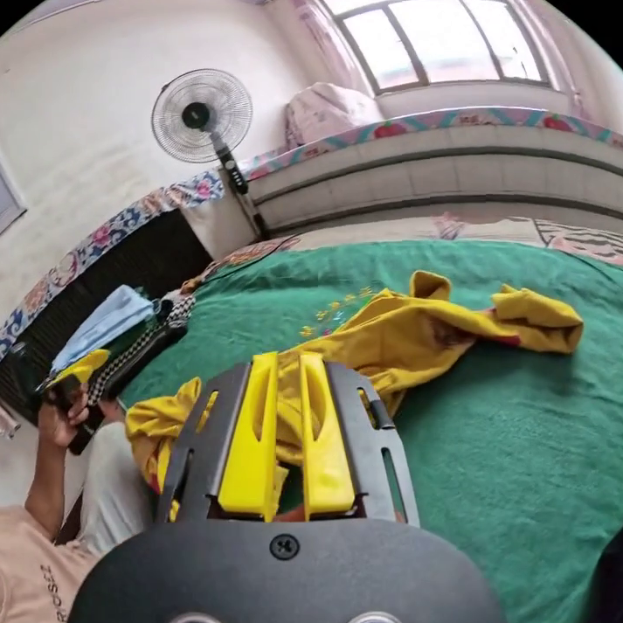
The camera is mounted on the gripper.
Prompt: Which one is closer up, the spot at pixel (275,280) or the spot at pixel (215,157)? Tell me briefly.
Response: Pretty sure it's the spot at pixel (275,280).

Prompt: Camera-to-spot at pixel (176,325) range? Tell me briefly.
Response: About 116 centimeters.

Prompt: If you stretched a string from the spot at pixel (275,280) straight to the spot at pixel (314,315), how long would it be? Tell me briefly.
Response: Roughly 42 centimeters in a straight line.

Prompt: Quick one: depth of the spot at pixel (446,426)? Tell me briefly.
Response: Looks like 38 centimeters.

